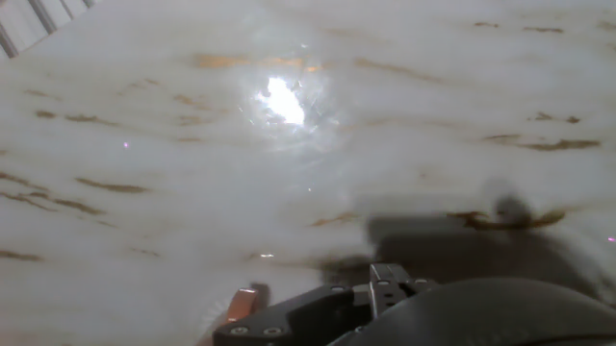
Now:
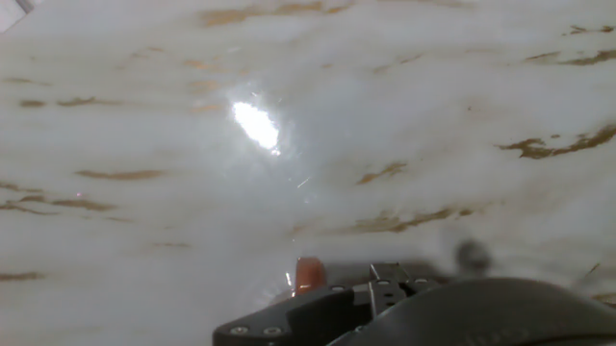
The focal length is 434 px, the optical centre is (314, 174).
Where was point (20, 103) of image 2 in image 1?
[35, 112]
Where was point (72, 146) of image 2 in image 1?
[75, 156]
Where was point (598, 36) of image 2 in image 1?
[565, 122]
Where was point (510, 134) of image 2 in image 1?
[459, 202]
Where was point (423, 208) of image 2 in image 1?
[367, 254]
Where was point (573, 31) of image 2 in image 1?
[540, 114]
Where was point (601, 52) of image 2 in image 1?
[564, 138]
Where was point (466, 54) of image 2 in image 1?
[431, 123]
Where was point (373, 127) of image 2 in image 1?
[335, 177]
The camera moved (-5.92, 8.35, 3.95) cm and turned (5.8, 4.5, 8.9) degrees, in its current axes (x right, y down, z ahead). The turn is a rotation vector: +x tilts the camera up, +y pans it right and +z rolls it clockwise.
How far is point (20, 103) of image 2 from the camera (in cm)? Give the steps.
Match in image 1: (35, 112)
Lens distortion: small
With the camera's turn undone = (35, 112) rotated by (-5.8, -4.5, -8.9) degrees = (-18, 203)
Shift in y = 203 - 103 = 100 px
Pixels from centre = 203 - 174 = 29 px
Depth = (focal length * move down - pixels from centre * move ahead) / shift = (434 * 8.35 - 29 * 3.95) / 100 = (3623.9 - 114.55) / 100 = 3509.35 / 100 = 35.1 cm
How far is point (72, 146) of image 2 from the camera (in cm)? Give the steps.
Match in image 1: (75, 156)
Lens distortion: small
With the camera's turn undone = (75, 156) rotated by (-5.8, -4.5, -8.9) degrees = (31, 242)
Shift in y = 242 - 146 = 96 px
Pixels from centre = 242 - 174 = 68 px
Depth = (focal length * move down - pixels from centre * move ahead) / shift = (434 * 8.35 - 68 * 3.95) / 96 = (3623.9 - 268.6) / 96 = 3355.3 / 96 = 35.0 cm
